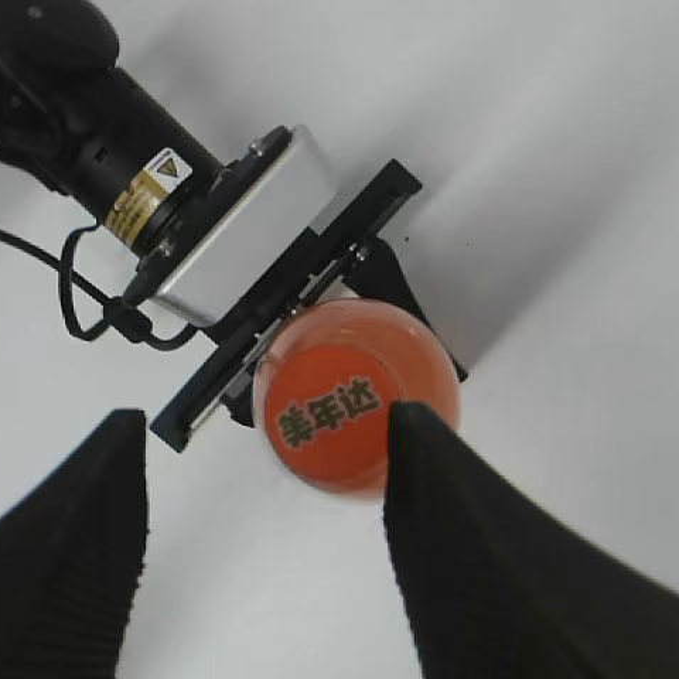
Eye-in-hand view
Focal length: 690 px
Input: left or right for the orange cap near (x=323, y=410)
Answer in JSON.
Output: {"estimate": "right"}
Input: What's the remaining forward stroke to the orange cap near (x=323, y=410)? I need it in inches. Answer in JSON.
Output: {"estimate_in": 1.8}
